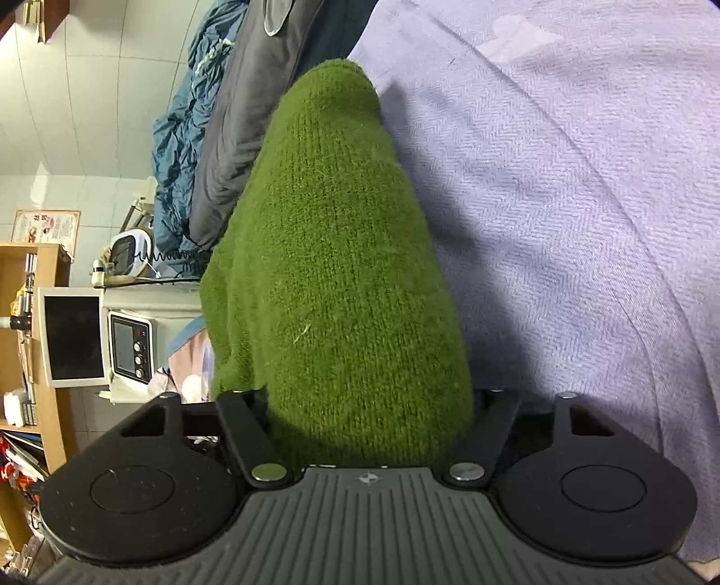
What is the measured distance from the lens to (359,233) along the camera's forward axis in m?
0.099

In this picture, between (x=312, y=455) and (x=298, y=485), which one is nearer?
(x=298, y=485)

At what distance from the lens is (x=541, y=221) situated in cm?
11.7

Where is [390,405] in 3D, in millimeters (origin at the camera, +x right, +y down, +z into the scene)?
(6, 25, 81)

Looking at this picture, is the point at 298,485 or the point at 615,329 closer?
the point at 298,485

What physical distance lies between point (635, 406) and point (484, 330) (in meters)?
0.073

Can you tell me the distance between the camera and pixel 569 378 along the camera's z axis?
0.108 m

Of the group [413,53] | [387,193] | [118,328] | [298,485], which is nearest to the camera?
[298,485]

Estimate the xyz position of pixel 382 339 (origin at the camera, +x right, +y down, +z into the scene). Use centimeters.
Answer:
(0.4, 0.9, 8.7)

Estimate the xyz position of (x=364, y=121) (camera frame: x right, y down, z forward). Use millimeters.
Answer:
(-1, -77, 127)

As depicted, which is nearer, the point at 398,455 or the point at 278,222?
the point at 398,455

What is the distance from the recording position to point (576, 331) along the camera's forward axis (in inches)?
4.19

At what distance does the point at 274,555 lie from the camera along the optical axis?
0.126 ft

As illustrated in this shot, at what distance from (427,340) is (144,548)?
0.080 m

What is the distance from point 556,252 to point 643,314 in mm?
42

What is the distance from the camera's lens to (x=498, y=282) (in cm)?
13.4

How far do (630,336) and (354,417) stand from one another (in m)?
0.096

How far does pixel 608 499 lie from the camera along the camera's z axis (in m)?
0.042

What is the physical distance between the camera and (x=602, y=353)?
9.8 centimetres

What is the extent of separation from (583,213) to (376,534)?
0.121 m

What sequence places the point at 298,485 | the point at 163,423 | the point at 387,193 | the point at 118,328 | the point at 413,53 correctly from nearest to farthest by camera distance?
the point at 298,485 → the point at 163,423 → the point at 387,193 → the point at 413,53 → the point at 118,328

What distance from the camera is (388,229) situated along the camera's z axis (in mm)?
101

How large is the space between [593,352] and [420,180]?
0.118 meters
